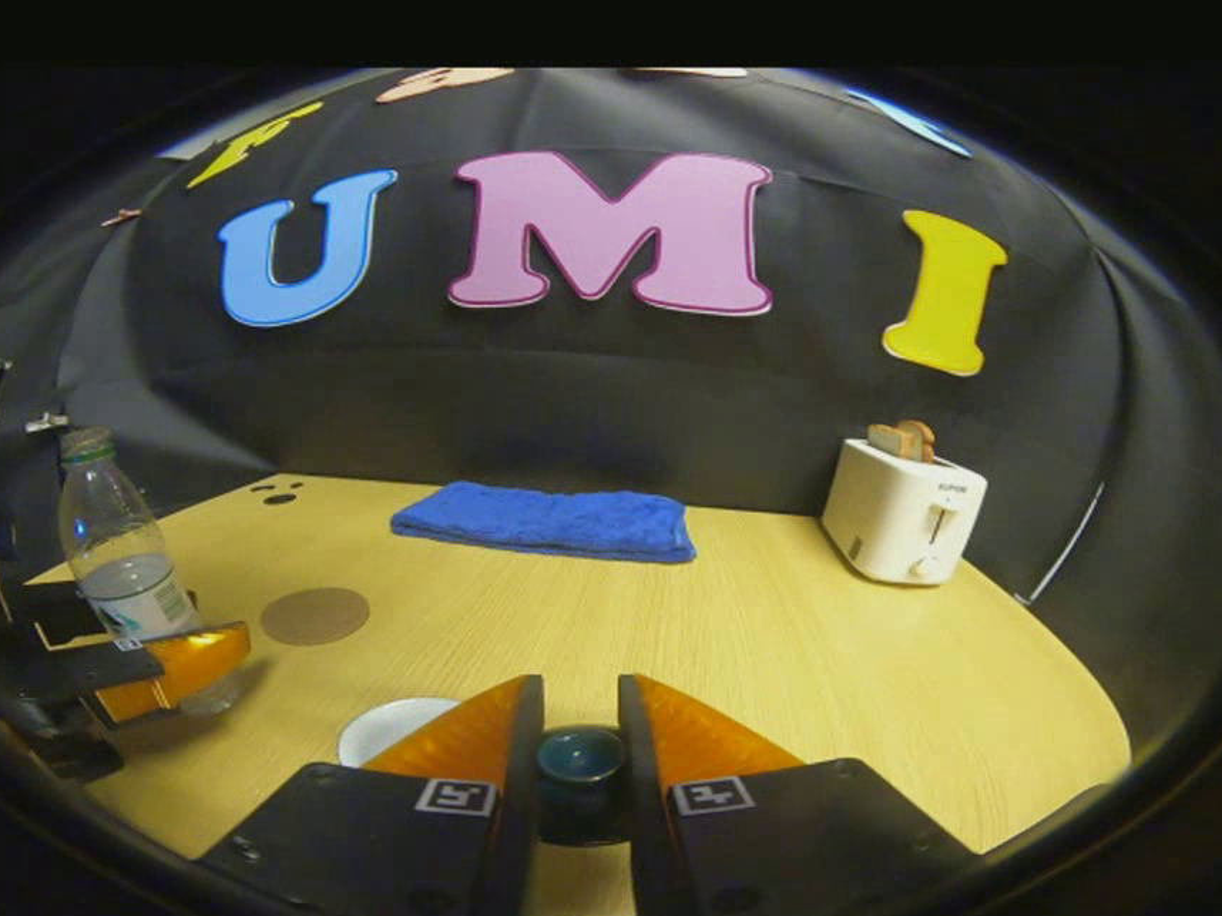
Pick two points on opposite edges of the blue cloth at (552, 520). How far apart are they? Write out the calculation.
True size ≈ 35.4 cm
Edge pixels: (401, 510), (687, 530)
Apparent size = sqrt((687 - 401)^2 + (530 - 510)^2) = 287 px
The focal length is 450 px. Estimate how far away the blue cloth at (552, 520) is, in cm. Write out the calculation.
Depth = focal length * true size / apparent size = 450 * 35.4 / 287 = 55.5 cm
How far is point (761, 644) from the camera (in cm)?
33.6
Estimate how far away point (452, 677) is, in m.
0.30
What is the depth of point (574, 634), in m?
0.35
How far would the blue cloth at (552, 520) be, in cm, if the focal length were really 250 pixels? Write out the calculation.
Depth = focal length * true size / apparent size = 250 * 35.4 / 287 = 30.8 cm
